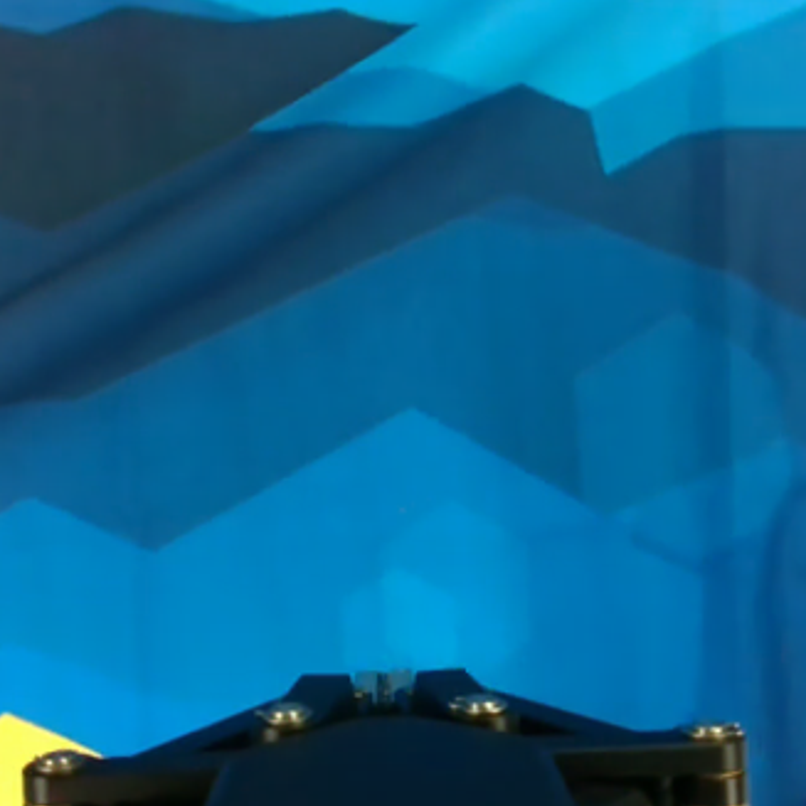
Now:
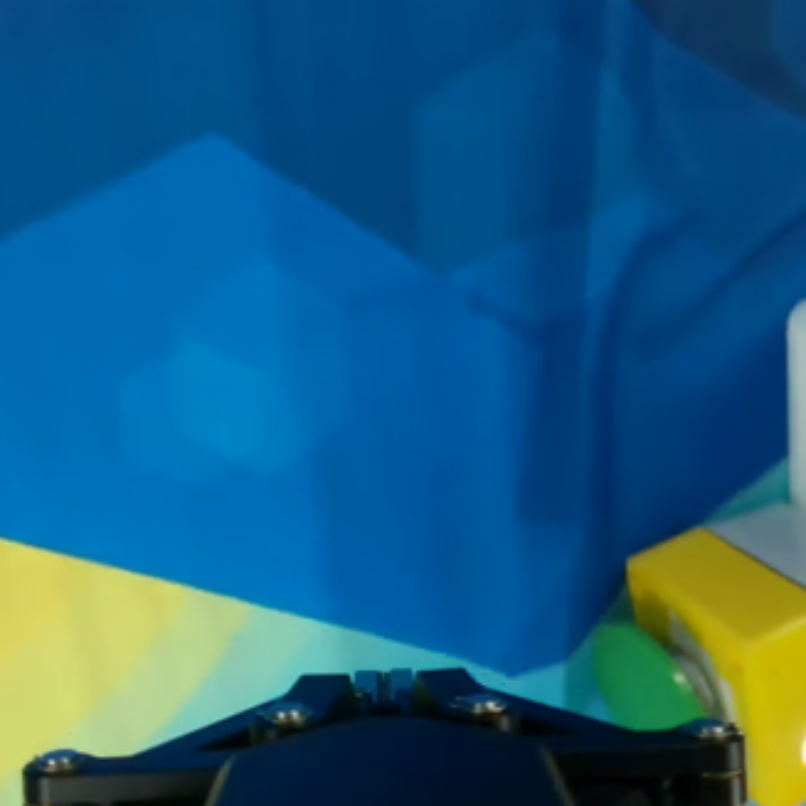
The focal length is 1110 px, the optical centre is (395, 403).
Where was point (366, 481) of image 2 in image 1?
[546, 698]
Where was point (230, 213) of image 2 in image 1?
[424, 467]
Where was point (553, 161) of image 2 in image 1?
[699, 418]
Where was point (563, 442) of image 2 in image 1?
[734, 670]
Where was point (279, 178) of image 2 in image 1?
[463, 439]
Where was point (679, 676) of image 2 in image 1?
out of view
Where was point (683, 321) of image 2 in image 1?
out of view
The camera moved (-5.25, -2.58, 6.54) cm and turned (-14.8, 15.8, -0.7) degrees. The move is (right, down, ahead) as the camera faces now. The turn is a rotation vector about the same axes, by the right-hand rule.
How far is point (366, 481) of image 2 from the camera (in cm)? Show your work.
Same point in image 1: (546, 698)
Lens distortion: small
Corrected for the turn = (546, 698) rotated by (14.8, -15.8, 0.7) degrees = (235, 403)
Parallax in x = 235 − 366 = -131 px
Pixels from centre = 235 − 395 = -160 px
Depth = (focal length × move right − pixels from centre × move ahead) ÷ parallax = (1110 × (-5.25) − (-160) × 6.54) ÷ (-131) = (-5827.5 − (-1046.4)) ÷ (-131) = -4781.1 ÷ (-131) = 36.5 cm
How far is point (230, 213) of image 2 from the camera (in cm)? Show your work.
Same point in image 1: (424, 467)
Lens distortion: small
Corrected for the turn = (424, 467) rotated by (14.8, -15.8, 0.7) degrees = (109, 171)
Parallax in x = 109 − 230 = -121 px
Pixels from centre = 109 − 395 = -286 px
Depth = (focal length × move right − pixels from centre × move ahead) ÷ parallax = (1110 × (-5.25) − (-286) × 6.54) ÷ (-121) = (-5827.5 − (-1870.44)) ÷ (-121) = -3957.06 ÷ (-121) = 32.7 cm
